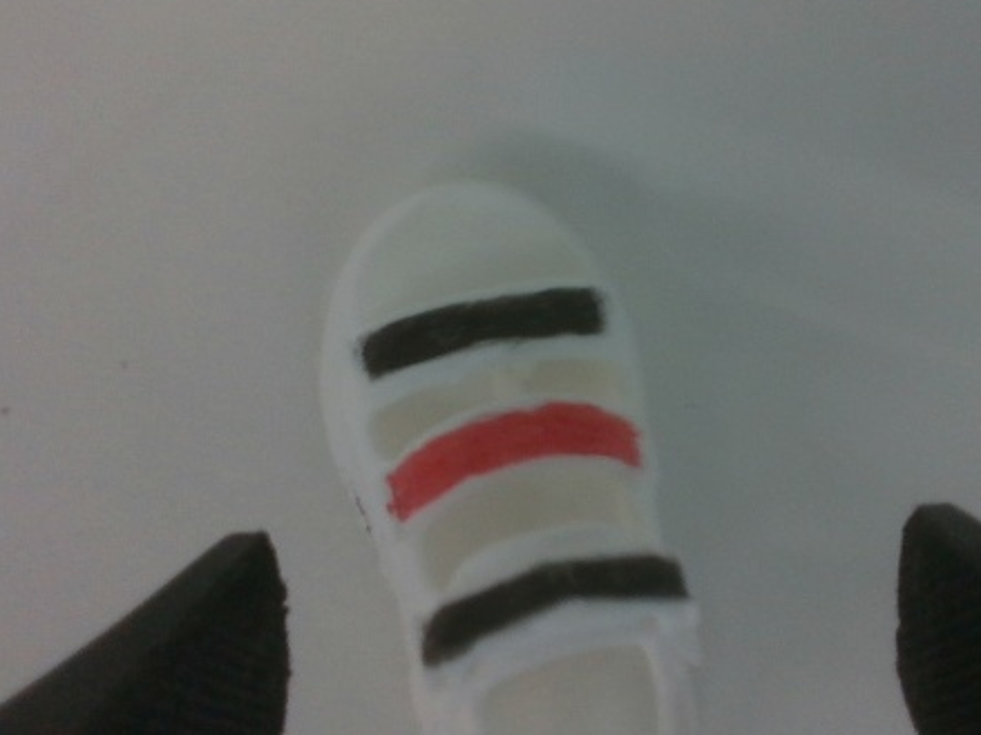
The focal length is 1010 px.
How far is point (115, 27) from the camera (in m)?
0.198
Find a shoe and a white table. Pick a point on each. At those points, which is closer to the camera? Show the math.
Shoe: pixel (503, 488), depth: about 15.7 cm
White table: pixel (928, 197), depth: about 22.7 cm
Depths: 15.7 < 22.7
Closer to the camera: shoe
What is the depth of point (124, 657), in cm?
8.8
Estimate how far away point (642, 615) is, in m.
0.156
